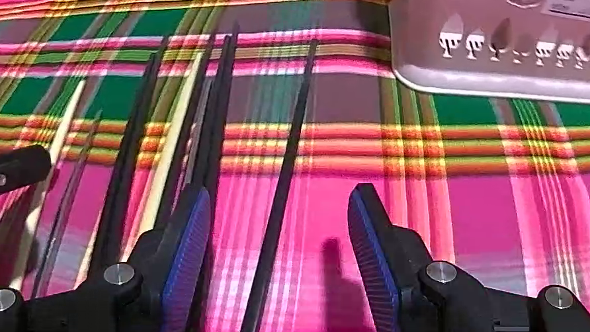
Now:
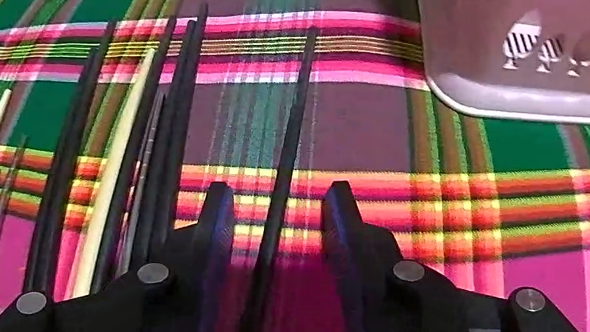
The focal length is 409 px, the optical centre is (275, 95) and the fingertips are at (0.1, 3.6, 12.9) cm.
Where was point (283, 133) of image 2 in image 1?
[294, 104]
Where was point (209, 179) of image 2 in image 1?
[244, 132]
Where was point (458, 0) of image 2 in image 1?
[407, 13]
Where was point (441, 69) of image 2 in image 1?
[402, 62]
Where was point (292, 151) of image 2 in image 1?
[300, 116]
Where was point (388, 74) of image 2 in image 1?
[366, 67]
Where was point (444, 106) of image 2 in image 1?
[404, 86]
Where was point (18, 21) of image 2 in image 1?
[82, 35]
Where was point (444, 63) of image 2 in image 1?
[403, 57]
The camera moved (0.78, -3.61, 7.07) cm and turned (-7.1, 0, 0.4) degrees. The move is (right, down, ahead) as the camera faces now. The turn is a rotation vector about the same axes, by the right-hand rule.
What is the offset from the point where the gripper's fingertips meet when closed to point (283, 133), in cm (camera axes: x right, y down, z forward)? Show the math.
Same point in image 1: (294, 104)
Lens distortion: small
With the camera's turn undone = (294, 104) rotated by (7.1, 0, -0.4) degrees = (294, 53)
Disparity in y = 53 - 133 = -80 px
Pixels from centre = 53 - 95 = -42 px
Depth = (focal length × move down - pixels from centre × move ahead) / disparity = (409 × (-3.61) - (-42) × 7.07) / (-80) = (-1476.49 - (-296.94)) / (-80) = -1179.55 / (-80) = 14.7 cm
Right of the camera = (x - centre x) × depth / focal length = (283 - 275) × 14.7 / 409 = 0.3 cm
Down from the camera = (y - centre y) × depth / focal length = (133 - 95) × 14.7 / 409 = 1.4 cm
Offset = (right, down, depth) - fingertips = (0.3, 1.4, 14.7) - (0.1, 3.6, 12.9) = (0.2, -2.2, 1.8) cm
Between the fingers? no
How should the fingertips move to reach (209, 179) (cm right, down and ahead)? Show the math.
Same point in image 1: (244, 132)
Lens distortion: small
With the camera's turn undone = (244, 132) rotated by (7.1, 0, -0.4) degrees = (244, 81)
Disparity in y = 81 - 179 = -98 px
Pixels from centre = 81 - 95 = -14 px
Depth = (focal length × move down - pixels from centre × move ahead) / disparity = (409 × (-3.61) - (-14) × 7.07) / (-98) = (-1476.49 - (-98.98)) / (-98) = -1377.51 / (-98) = 14.1 cm
Right of the camera = (x - centre x) × depth / focal length = (209 - 275) × 14.1 / 409 = -2.3 cm
Down from the camera = (y - centre y) × depth / focal length = (179 - 95) × 14.1 / 409 = 2.9 cm
Offset = (right, down, depth) - fingertips = (-2.3, 2.9, 14.1) - (0.1, 3.6, 12.9) = (-2.4, -0.7, 1.2) cm
Between the fingers? maybe
